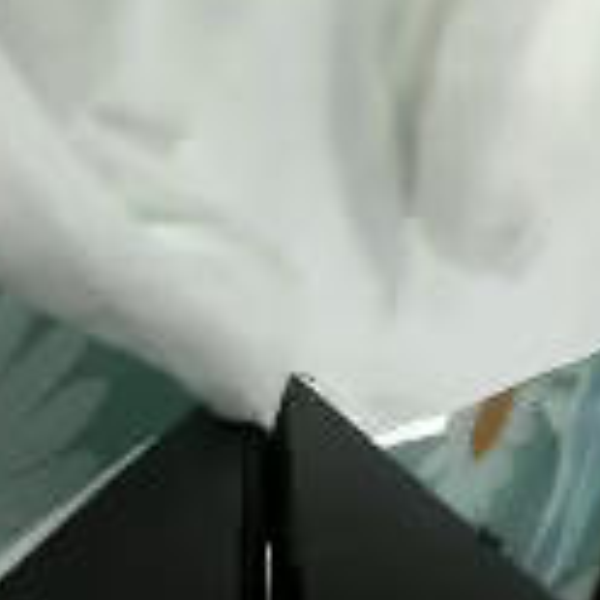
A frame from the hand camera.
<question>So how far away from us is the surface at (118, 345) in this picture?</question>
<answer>25.7 centimeters</answer>
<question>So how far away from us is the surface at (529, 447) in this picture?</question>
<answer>54.1 centimeters</answer>
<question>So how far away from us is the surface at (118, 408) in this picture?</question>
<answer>26.9 centimeters</answer>
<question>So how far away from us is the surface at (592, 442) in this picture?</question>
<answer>62.8 centimeters</answer>
